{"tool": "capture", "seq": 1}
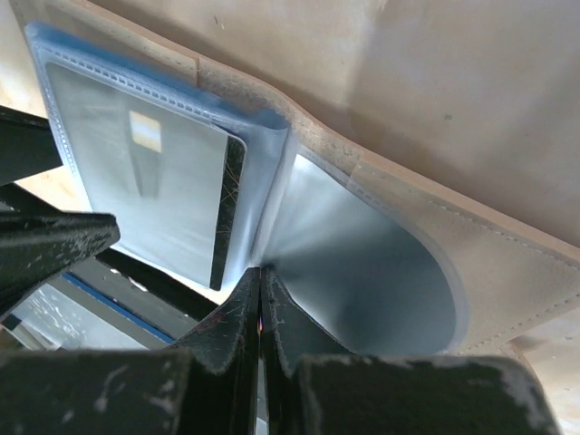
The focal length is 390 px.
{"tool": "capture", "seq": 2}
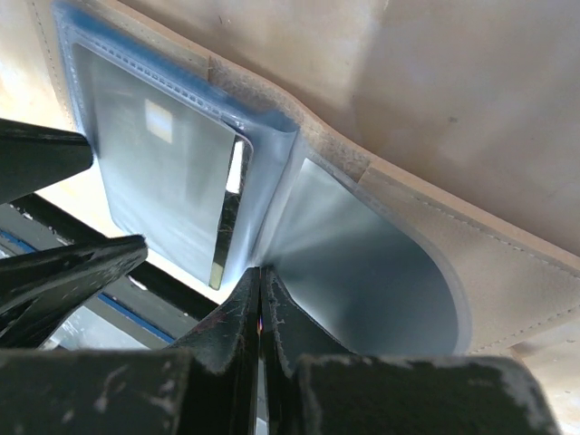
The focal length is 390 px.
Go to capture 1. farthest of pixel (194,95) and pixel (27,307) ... Pixel (27,307)
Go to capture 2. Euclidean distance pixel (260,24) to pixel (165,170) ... 6 centimetres
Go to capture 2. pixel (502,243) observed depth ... 9 centimetres
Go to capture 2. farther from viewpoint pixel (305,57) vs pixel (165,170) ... Pixel (165,170)
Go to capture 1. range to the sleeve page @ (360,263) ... 11 centimetres
